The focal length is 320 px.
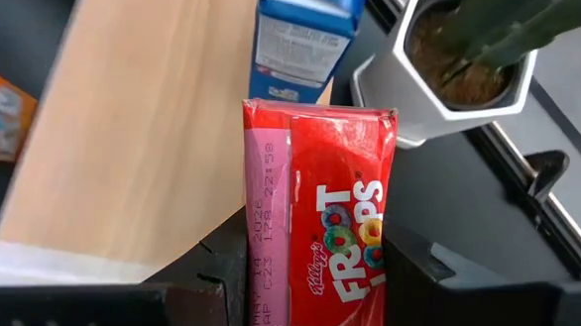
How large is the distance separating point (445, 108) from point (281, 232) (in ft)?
0.78

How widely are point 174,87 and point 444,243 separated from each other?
34.6cm

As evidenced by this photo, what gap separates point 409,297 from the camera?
0.222 feet

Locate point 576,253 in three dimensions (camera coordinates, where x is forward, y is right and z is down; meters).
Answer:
(0.407, 0.356, 0.113)

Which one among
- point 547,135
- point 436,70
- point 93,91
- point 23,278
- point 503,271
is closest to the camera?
point 23,278

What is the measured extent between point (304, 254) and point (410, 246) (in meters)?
0.03

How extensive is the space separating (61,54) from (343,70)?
0.30 metres

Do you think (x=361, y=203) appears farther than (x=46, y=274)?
No

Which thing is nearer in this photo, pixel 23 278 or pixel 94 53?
pixel 23 278

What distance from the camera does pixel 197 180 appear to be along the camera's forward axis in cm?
22.2

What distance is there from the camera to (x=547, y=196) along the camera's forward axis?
0.40 meters

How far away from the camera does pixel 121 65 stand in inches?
8.95

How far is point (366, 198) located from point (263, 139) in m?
0.03

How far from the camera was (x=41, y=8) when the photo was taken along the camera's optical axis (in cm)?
36.6

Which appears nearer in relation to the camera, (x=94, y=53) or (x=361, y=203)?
(x=361, y=203)

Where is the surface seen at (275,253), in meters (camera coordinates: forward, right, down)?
(0.079, -0.004, 0.022)

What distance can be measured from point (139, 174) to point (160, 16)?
121mm

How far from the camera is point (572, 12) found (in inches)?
7.31

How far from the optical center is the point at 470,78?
288 millimetres

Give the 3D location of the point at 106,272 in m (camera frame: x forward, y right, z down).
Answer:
(0.200, -0.117, 0.070)

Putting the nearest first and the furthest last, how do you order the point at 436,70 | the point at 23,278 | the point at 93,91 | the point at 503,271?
the point at 23,278 < the point at 93,91 < the point at 436,70 < the point at 503,271

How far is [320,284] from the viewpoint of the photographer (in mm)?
79

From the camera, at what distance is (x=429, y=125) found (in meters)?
0.30
